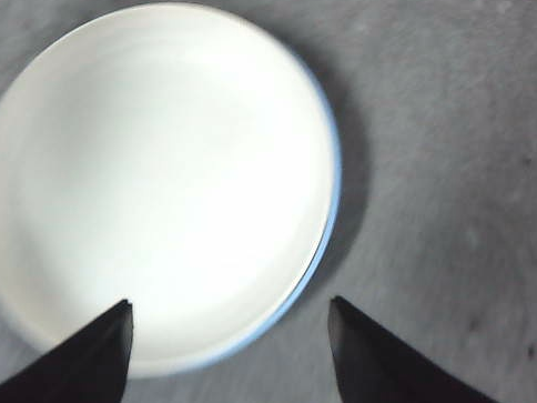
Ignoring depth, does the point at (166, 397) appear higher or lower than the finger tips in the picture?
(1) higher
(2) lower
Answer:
2
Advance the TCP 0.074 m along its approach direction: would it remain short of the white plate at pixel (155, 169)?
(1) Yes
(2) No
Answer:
1
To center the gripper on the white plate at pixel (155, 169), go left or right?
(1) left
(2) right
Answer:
1
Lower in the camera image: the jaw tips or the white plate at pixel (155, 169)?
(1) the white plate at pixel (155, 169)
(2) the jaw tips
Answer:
2
